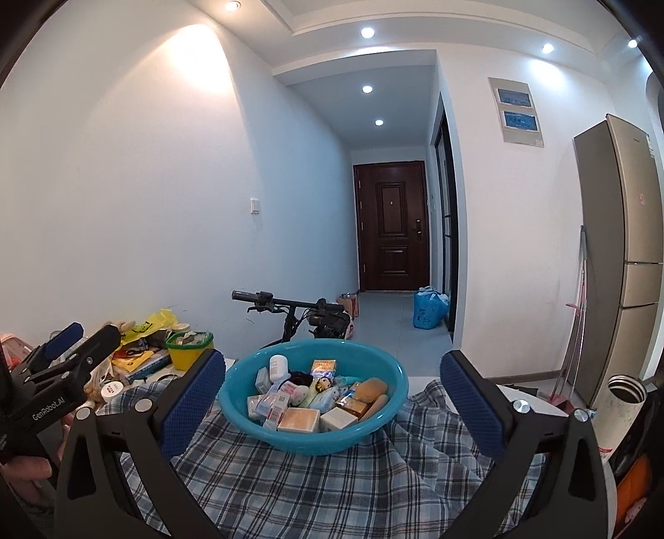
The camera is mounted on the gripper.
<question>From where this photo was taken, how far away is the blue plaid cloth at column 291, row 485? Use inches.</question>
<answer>Estimated at 11.0 in.</answer>
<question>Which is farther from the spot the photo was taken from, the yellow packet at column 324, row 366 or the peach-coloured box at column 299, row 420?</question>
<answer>The yellow packet is more distant.</answer>
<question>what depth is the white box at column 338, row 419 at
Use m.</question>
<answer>Somewhere near 0.375 m.</answer>
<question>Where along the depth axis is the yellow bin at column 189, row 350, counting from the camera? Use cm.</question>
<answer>Looks like 59.2 cm.</answer>
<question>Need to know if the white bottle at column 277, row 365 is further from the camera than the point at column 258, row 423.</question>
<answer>yes</answer>
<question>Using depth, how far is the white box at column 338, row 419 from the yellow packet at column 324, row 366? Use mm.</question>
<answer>Close to 179 mm.</answer>
